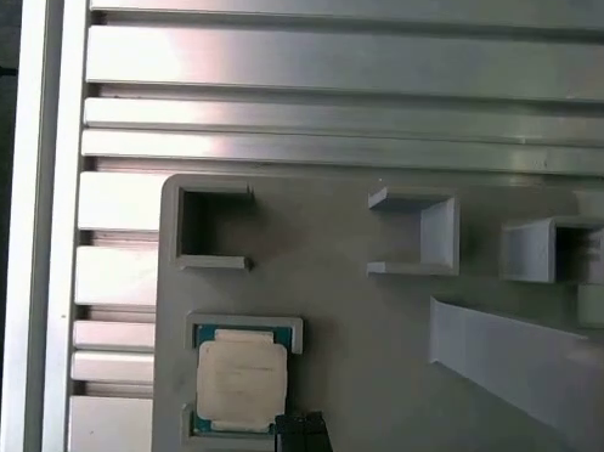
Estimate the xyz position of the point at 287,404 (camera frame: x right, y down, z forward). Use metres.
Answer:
(-0.007, 0.089, 0.237)

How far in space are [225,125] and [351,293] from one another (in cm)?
11.1

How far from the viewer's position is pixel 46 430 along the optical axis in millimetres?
241

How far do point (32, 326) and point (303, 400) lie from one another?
0.15 metres

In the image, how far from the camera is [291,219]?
250 millimetres

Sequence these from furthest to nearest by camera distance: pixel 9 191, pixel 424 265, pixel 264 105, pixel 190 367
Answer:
1. pixel 9 191
2. pixel 264 105
3. pixel 190 367
4. pixel 424 265

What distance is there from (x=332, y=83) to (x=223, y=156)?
7.0 centimetres

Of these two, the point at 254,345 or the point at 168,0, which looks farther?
the point at 168,0

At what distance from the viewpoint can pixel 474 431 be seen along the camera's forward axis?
0.814ft

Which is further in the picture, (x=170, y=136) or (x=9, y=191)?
(x=9, y=191)

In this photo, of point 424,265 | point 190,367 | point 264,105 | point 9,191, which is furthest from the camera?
point 9,191

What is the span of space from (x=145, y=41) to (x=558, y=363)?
242 millimetres

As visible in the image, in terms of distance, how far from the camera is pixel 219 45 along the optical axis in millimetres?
261

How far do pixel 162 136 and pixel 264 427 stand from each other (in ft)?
0.52

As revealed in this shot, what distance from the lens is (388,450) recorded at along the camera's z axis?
244mm

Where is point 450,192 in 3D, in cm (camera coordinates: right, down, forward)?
(6.4, -1.4, 21.5)

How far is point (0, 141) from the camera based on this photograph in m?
1.08

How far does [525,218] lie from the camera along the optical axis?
0.26m

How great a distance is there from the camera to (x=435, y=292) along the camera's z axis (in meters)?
0.25

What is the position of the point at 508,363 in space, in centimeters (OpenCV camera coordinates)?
(7.1, 4.8, 16.8)

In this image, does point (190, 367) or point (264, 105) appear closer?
point (190, 367)

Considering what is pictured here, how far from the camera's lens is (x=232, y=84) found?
0.26m

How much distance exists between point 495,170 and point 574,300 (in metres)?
0.08
